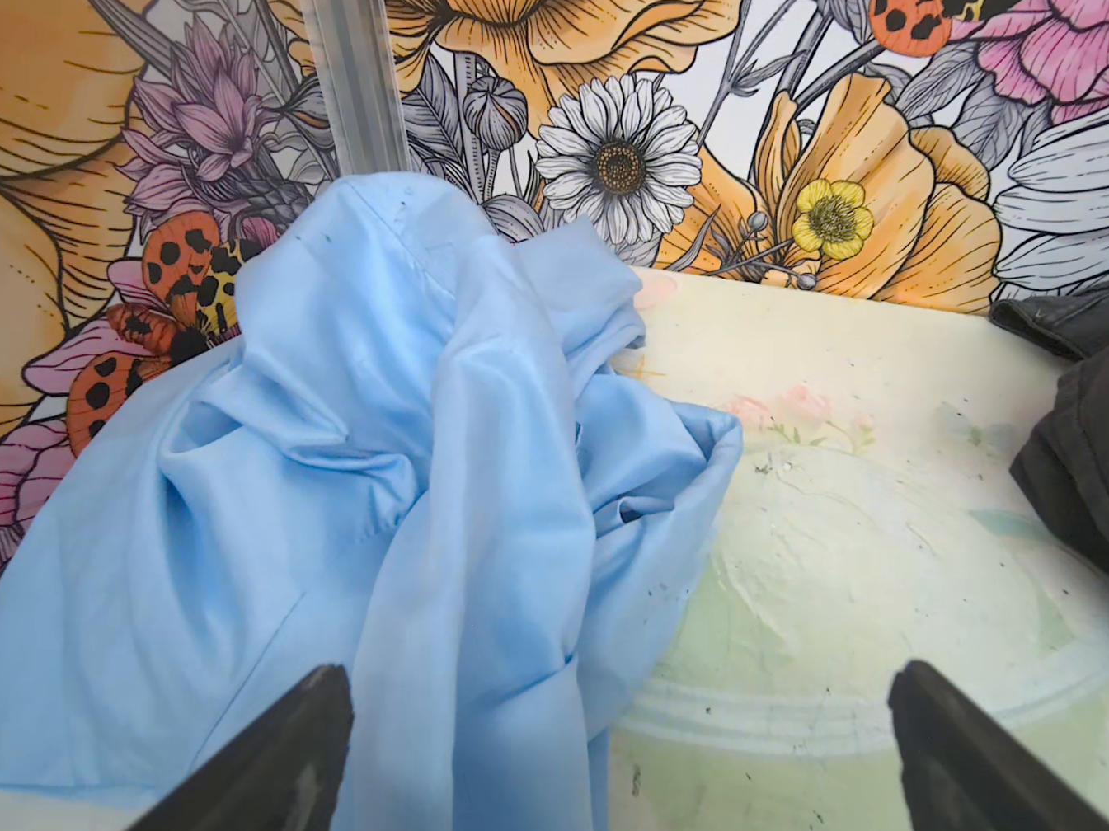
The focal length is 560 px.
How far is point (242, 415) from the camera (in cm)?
15.9
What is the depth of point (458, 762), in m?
0.127
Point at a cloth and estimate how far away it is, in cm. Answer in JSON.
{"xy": [365, 462], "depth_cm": 17.5}
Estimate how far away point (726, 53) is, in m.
0.375
